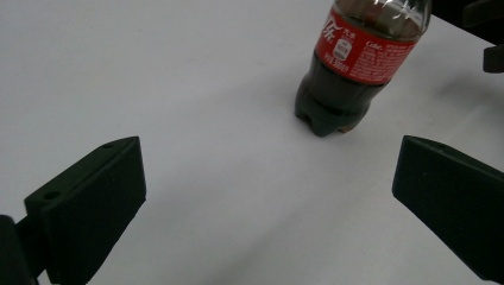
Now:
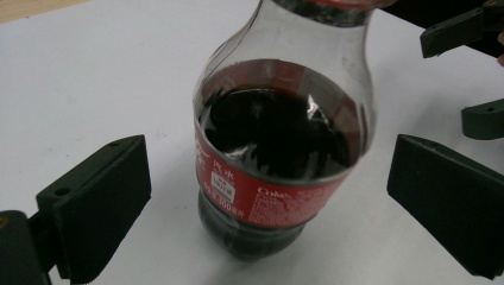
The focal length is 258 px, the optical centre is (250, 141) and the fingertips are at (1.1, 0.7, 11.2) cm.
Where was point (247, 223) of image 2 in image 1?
[347, 78]
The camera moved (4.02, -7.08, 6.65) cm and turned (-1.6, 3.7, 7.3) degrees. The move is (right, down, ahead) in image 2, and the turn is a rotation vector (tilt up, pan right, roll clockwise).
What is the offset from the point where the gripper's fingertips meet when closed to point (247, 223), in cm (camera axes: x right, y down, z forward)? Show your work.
In image 1: (347, 78)
Lens distortion: small
With the camera's turn undone = (347, 78) rotated by (1.6, -3.7, -7.3) degrees = (320, 61)
Disparity in y = 61 - 223 = -162 px
Pixels from centre = 61 - 141 = -80 px
Depth = (focal length × move down - pixels from centre × move ahead) / disparity = (258 × (-7.08) - (-80) × 6.65) / (-162) = (-1826.64 - (-532)) / (-162) = -1294.64 / (-162) = 8.0 cm
Right of the camera = (x - centre x) × depth / focal length = (247 - 250) × 8.0 / 258 = -0.1 cm
Down from the camera = (y - centre y) × depth / focal length = (223 - 141) × 8.0 / 258 = 2.5 cm
From the fingertips = (right, down, depth) - fingertips = (-0.1, 2.5, 8.0) - (1.1, 0.7, 11.2) = (-1.2, 1.8, -3.2) cm
Is that point where the fingertips would close? maybe
